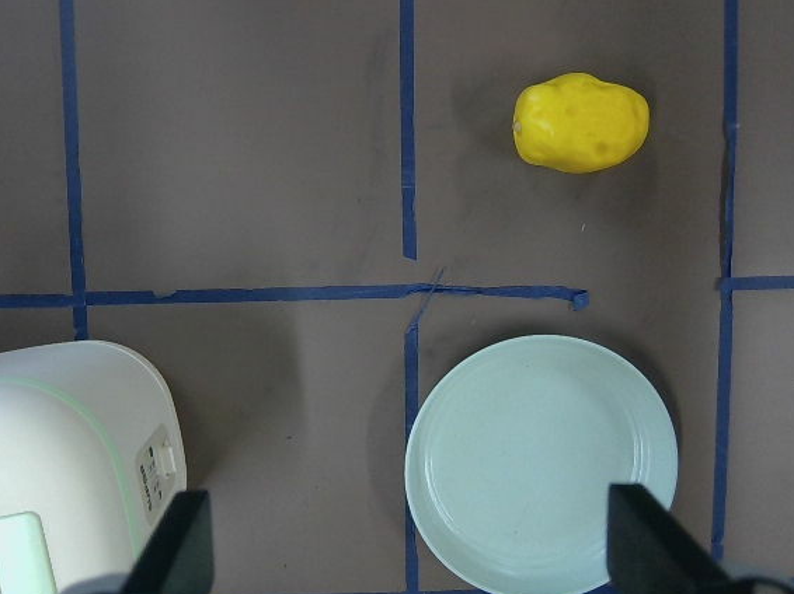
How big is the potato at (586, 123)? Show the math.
True size ≈ 9.2 cm
Edges: (512, 123), (650, 123)
Size in the image = 650 - 512 = 138 px
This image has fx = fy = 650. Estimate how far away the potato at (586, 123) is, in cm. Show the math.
Depth = focal length * true size / size in the image = 650 * 9.2 / 138 = 43.3 cm
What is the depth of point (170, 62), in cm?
46.5
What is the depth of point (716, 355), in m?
0.489
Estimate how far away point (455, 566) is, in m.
0.473
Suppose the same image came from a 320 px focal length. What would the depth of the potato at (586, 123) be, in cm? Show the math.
Depth = focal length * true size / size in the image = 320 * 9.2 / 138 = 21.3 cm
